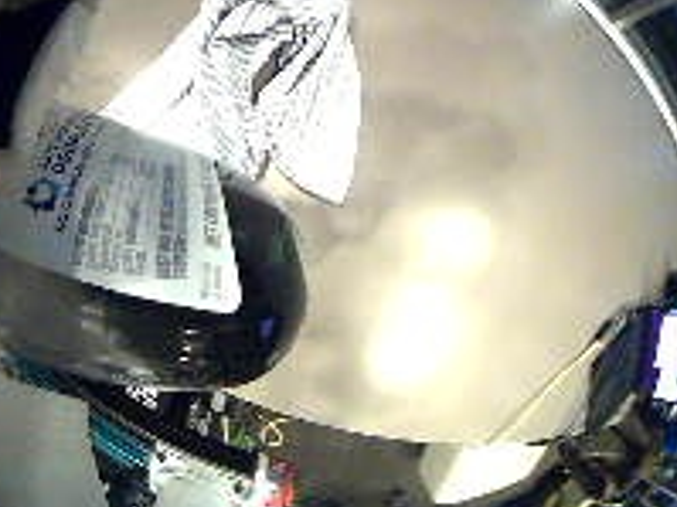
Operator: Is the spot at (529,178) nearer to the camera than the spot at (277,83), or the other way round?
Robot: spot at (277,83)
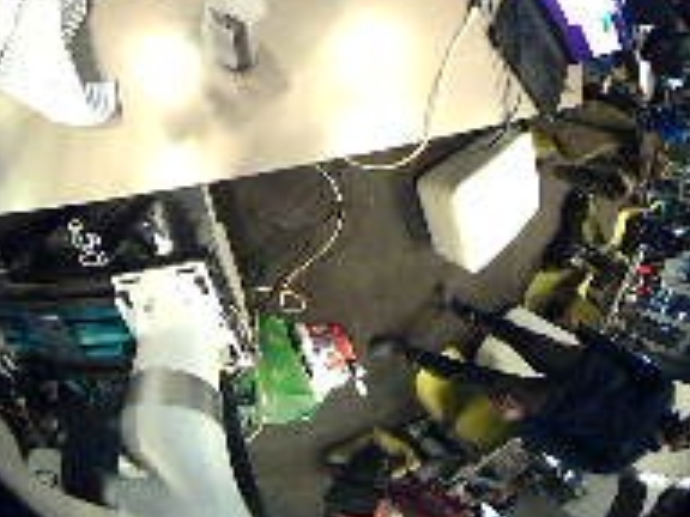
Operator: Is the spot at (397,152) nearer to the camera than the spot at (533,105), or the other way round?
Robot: spot at (533,105)
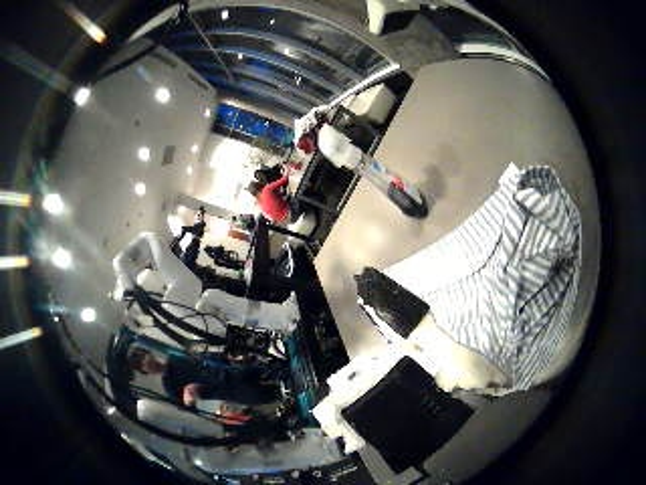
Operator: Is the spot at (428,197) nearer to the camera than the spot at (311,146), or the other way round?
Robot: spot at (428,197)
